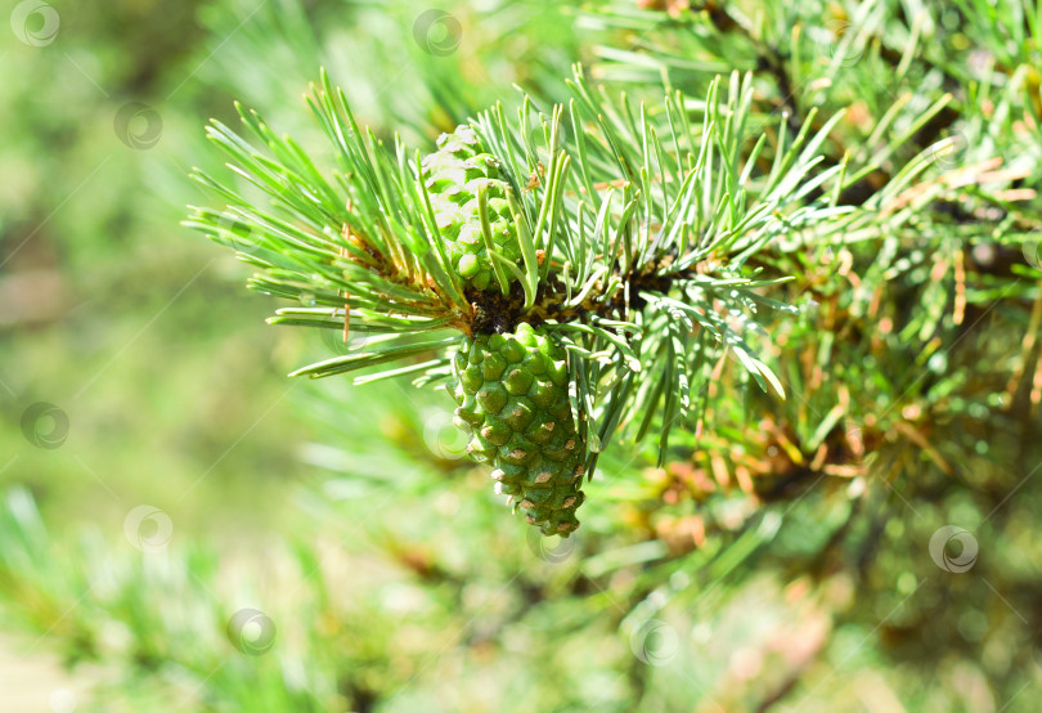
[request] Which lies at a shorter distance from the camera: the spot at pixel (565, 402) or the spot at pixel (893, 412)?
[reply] The spot at pixel (565, 402)
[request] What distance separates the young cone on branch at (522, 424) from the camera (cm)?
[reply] 25.2 centimeters
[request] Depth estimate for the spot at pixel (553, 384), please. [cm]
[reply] 25.3 centimeters
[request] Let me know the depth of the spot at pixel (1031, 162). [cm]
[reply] 30.8 centimeters
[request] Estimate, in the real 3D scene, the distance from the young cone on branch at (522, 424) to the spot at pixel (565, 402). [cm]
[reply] 1.1 centimeters
